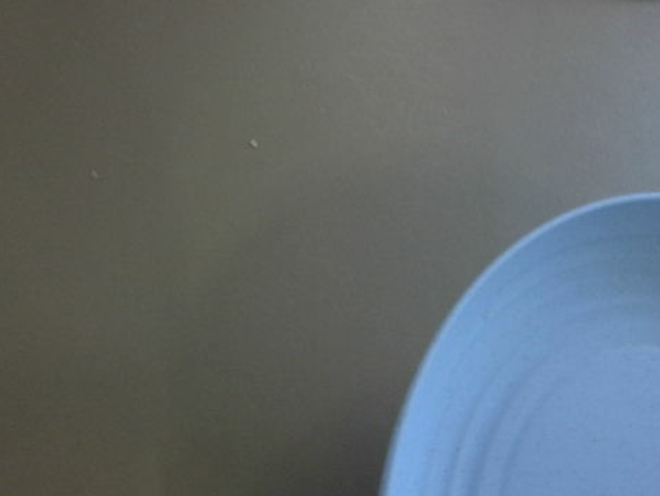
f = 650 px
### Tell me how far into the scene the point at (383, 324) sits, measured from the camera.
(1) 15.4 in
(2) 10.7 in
(2)

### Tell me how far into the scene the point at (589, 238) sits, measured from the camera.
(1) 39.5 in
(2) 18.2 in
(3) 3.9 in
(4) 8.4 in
(4)

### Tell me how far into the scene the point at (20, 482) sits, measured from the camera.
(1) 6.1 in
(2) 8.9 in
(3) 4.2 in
(2)

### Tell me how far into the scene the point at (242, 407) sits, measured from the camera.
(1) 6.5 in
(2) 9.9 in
(2)

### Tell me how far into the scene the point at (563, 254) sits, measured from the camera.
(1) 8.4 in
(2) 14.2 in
(1)

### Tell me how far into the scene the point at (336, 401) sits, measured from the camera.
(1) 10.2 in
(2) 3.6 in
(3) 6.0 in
(1)

